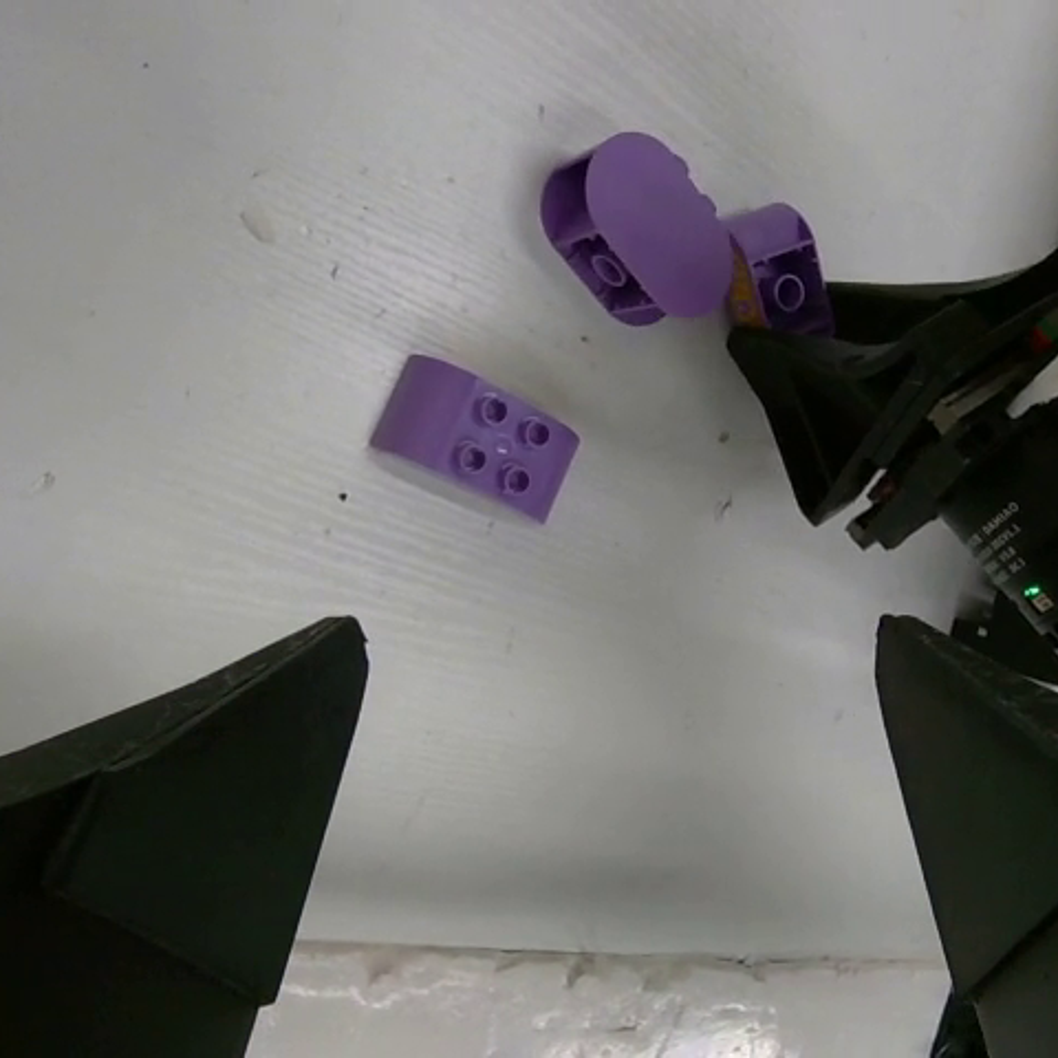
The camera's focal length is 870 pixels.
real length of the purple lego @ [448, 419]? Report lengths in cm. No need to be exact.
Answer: 6 cm
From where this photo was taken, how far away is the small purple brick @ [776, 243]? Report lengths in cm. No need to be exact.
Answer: 31 cm
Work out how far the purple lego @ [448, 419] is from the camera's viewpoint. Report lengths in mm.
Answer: 253 mm
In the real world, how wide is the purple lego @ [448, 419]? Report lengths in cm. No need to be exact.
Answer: 3 cm
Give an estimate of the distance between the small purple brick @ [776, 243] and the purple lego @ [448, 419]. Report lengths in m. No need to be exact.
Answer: 0.14 m
